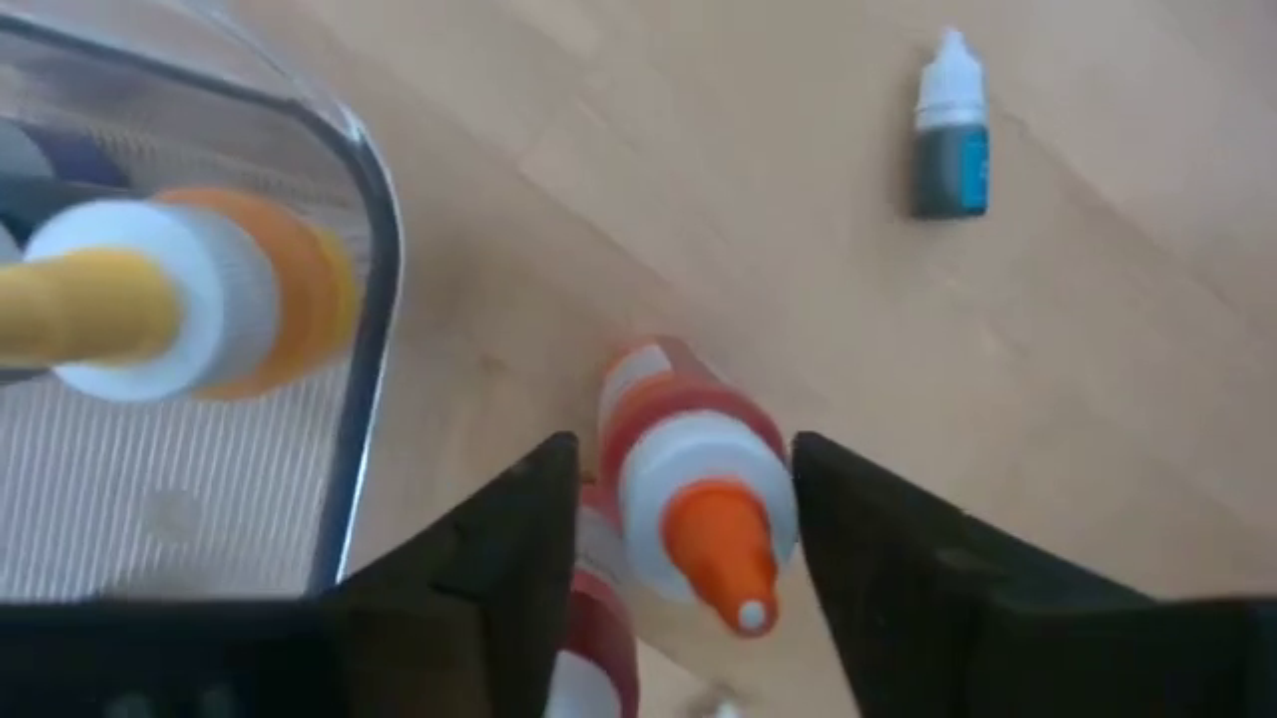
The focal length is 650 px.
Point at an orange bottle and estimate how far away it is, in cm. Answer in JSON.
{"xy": [693, 467], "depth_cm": 9.7}
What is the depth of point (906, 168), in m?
0.18
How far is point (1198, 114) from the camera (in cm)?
18.0
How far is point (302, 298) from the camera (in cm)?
10.2
